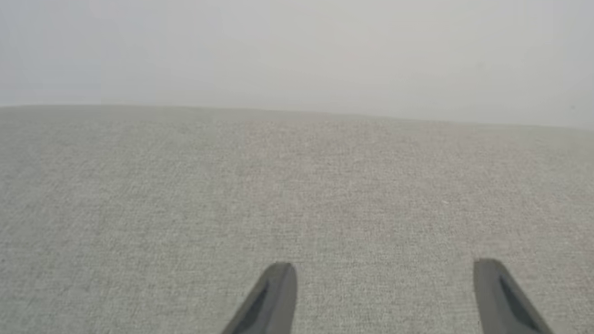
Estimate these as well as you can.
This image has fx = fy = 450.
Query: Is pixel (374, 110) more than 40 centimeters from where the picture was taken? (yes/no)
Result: yes
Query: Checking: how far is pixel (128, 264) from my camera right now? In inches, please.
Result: approx. 9.8 inches
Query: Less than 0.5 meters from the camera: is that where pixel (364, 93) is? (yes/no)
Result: no
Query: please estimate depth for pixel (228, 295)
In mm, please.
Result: approx. 224 millimeters
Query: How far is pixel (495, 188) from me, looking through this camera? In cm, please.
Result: approx. 28.9 centimeters
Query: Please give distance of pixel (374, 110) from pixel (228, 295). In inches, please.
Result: approx. 18.3 inches
